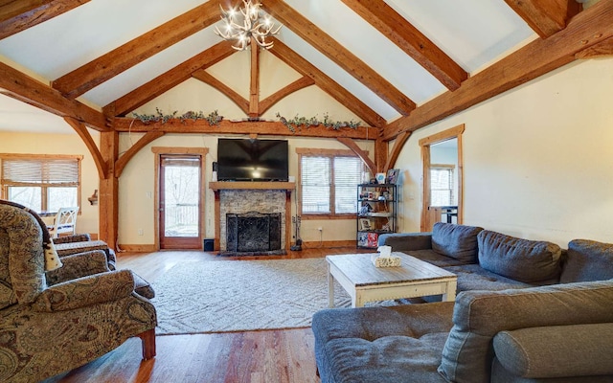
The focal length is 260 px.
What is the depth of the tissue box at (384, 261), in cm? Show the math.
Opposite edges: (371, 261), (401, 261)
True span ≈ 26.3 cm
Span in the image = 401 − 371 = 30 px
Depth = focal length × true span ÷ span in the image = 260 × 26.3 ÷ 30 = 227.9 cm
